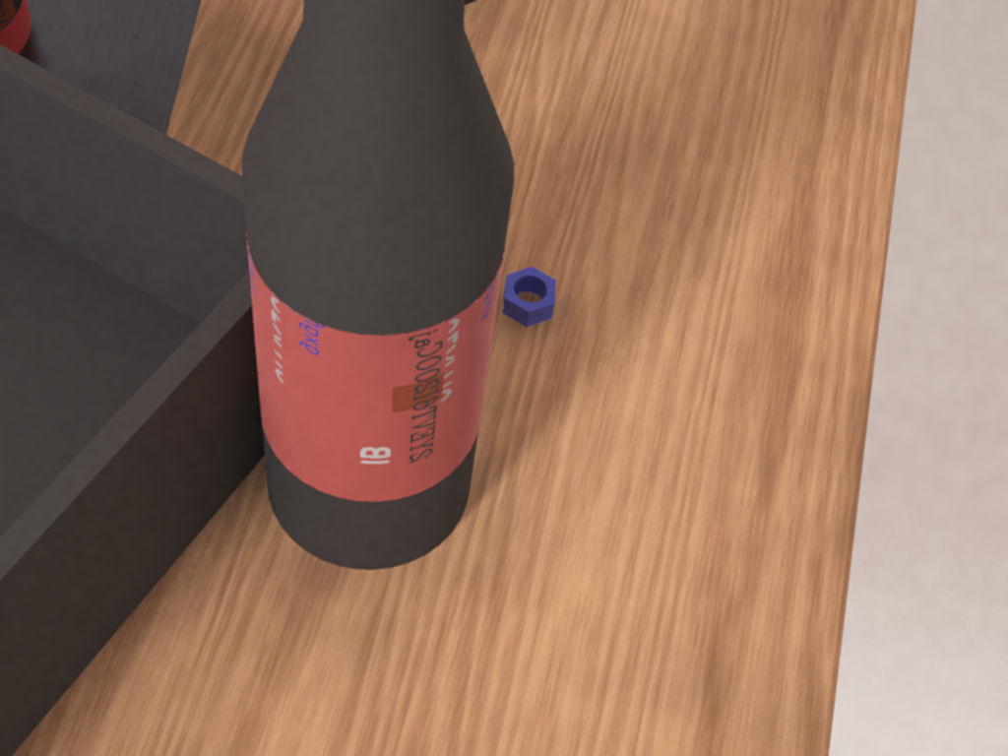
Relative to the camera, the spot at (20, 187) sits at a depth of 0.47 m.
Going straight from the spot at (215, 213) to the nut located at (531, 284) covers 0.11 m.
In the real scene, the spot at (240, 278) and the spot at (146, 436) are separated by 0.08 m, point to point.
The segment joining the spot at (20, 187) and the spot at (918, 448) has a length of 1.06 m.
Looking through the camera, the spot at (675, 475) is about 0.45 m away.
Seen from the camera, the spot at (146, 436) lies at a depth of 0.37 m.
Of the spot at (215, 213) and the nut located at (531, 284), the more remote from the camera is the nut located at (531, 284).
